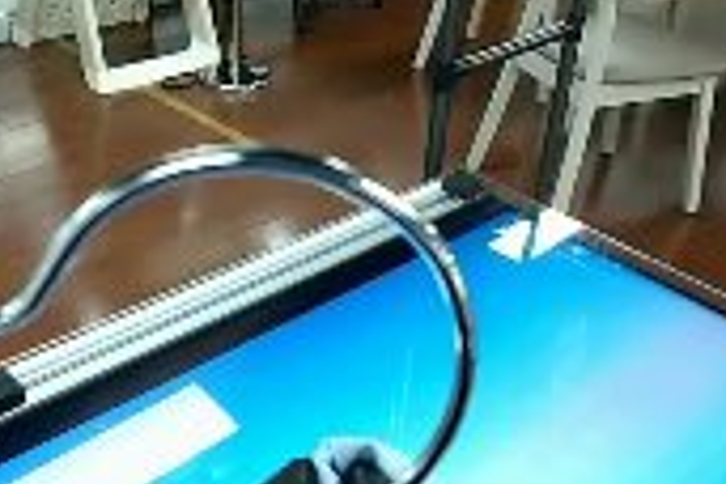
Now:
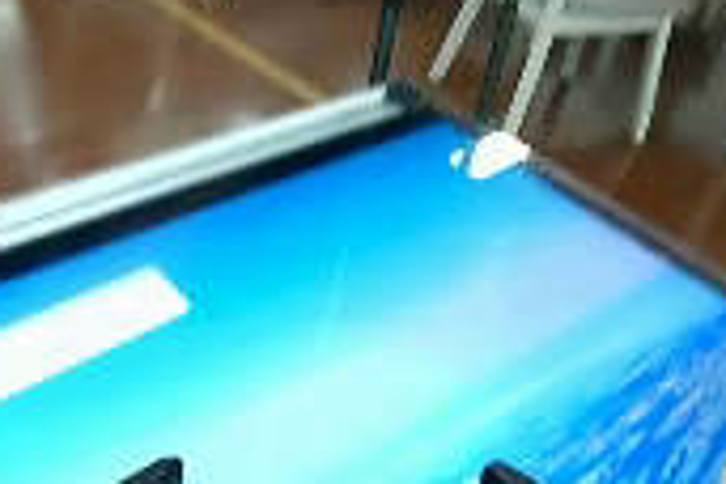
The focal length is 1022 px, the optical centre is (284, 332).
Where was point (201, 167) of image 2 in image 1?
[252, 287]
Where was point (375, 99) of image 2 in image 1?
[430, 196]
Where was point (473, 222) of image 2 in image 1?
[556, 320]
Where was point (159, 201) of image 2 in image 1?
[210, 329]
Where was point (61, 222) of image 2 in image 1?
[107, 363]
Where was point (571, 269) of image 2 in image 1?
[674, 363]
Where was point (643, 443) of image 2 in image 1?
out of view
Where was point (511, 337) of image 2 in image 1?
[622, 449]
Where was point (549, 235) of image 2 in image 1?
[643, 327]
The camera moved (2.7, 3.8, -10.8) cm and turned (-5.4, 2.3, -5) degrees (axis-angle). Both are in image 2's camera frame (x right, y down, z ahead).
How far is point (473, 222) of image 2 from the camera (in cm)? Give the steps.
Match in image 1: (556, 320)
Lens distortion: small
Corrected for the turn = (556, 320) rotated by (5.4, -2.3, 5) degrees = (518, 246)
Shift in x = 518 − 473 = 45 px
Pixels from centre = 518 − 284 = 234 px
Depth = (focal length × move right − pixels from centre × move ahead) ÷ shift = (1022 × 2.7 − 234 × (-10.8)) ÷ 45 = (2759.4 − (-2527.2)) ÷ 45 = 5286.6 ÷ 45 = 117.5 cm
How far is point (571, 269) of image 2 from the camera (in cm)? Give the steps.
Match in image 1: (674, 363)
Lens distortion: small
Corrected for the turn = (674, 363) rotated by (5.4, -2.3, 5) degrees = (628, 299)
Shift in x = 628 − 571 = 57 px
Pixels from centre = 628 − 284 = 344 px
Depth = (focal length × move right − pixels from centre × move ahead) ÷ shift = (1022 × 2.7 − 344 × (-10.8)) ÷ 57 = (2759.4 − (-3715.2)) ÷ 57 = 6474.6 ÷ 57 = 113.6 cm
